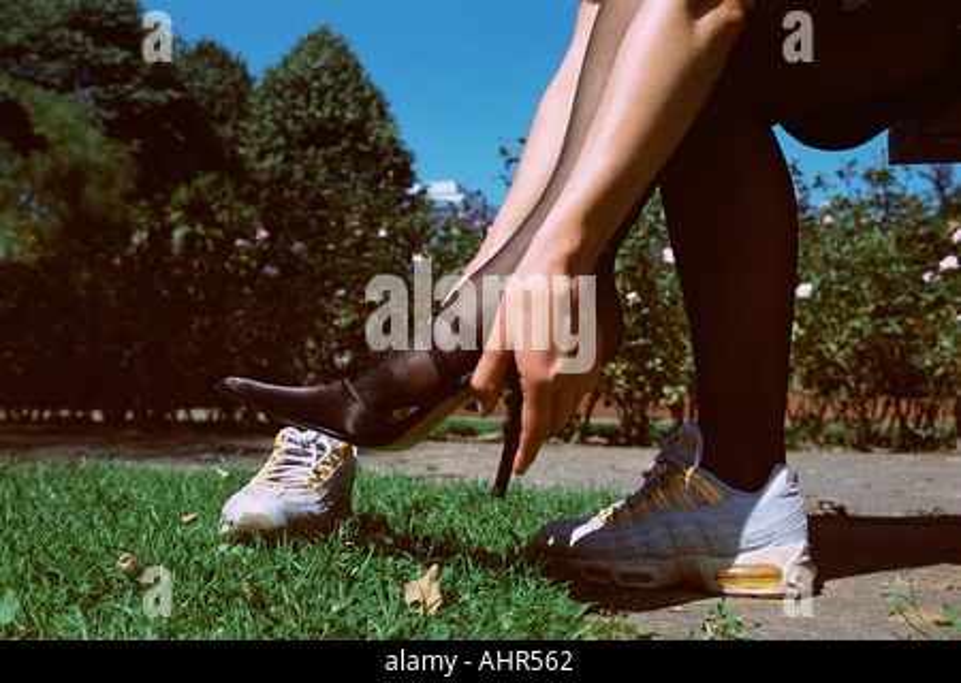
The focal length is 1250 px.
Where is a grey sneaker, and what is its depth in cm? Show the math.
Position in the image: (692, 532)
Edge pixels: (539, 532), (806, 532)
Apparent span = 806 - 539 = 267 px
True span ≈ 27.0 cm
Depth = focal length * true span / apparent span = 1250 * 27.0 / 267 = 126.4 cm
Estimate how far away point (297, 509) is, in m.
1.349
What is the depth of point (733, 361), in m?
1.283
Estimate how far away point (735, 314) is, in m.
1.280
